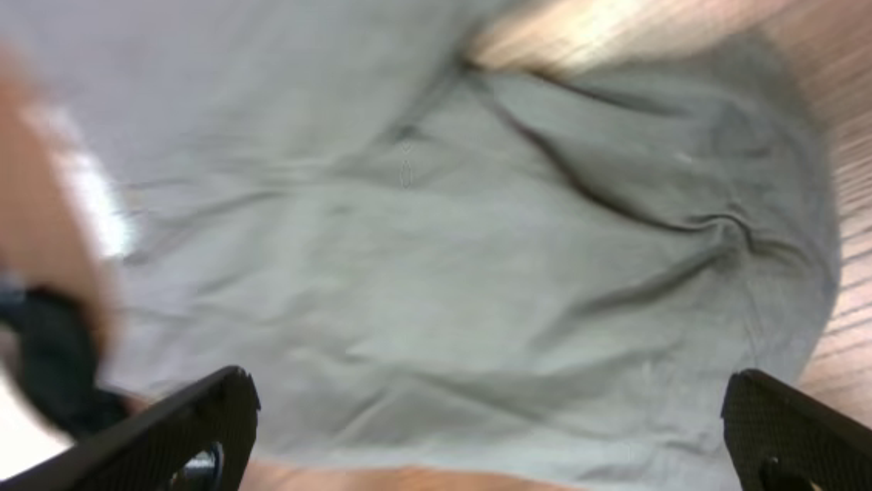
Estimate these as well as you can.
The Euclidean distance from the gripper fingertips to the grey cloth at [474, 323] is 224 millimetres.
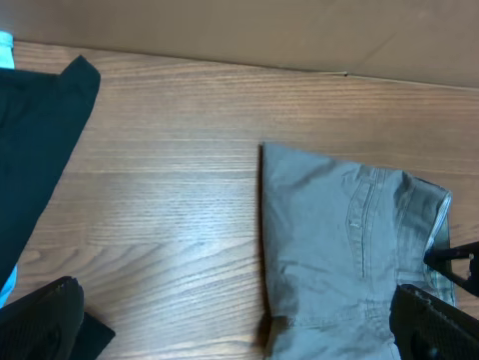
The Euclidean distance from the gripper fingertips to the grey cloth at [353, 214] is 395 millimetres.
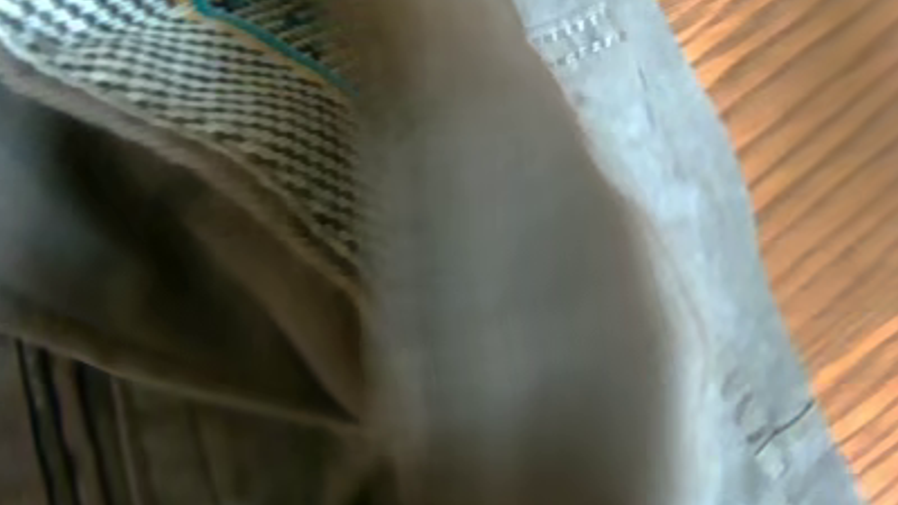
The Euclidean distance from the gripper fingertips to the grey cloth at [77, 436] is 112 millimetres.
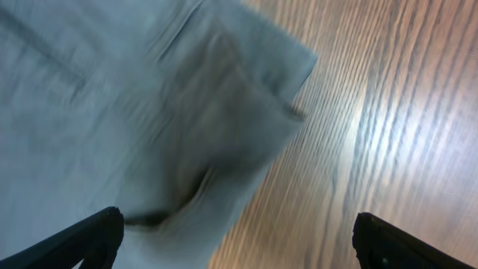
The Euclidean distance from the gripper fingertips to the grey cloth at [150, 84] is 123 millimetres.
